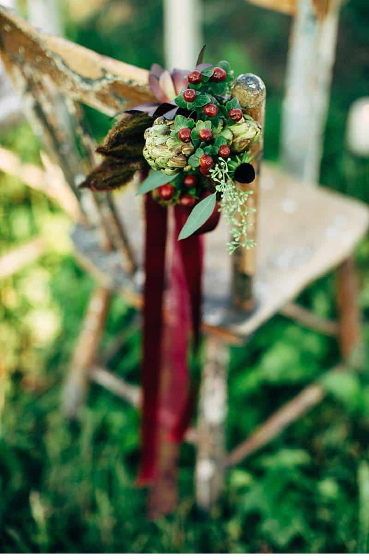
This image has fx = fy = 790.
Question: Estimate the physical length of the floral arrangement at 194,193 from the picture. Answer in centimeters.
Answer: roughly 37.3 cm

Question: How wide is the green artichoke at 165,148 from the gripper's point of view? Answer in centimeters.
Answer: roughly 4.2 cm

Question: What distance is the floral arrangement at 194,193 from the camera at? Answer in centimeters.
Answer: roughly 69.2 cm

Question: Measure the width of the floral arrangement at 194,193 from the image. Answer in centimeters.
Answer: roughly 14.3 cm

Question: How far away from the viewer does the green artichoke at 165,148 sit? Answer in centimeters.
Answer: roughly 60.6 cm

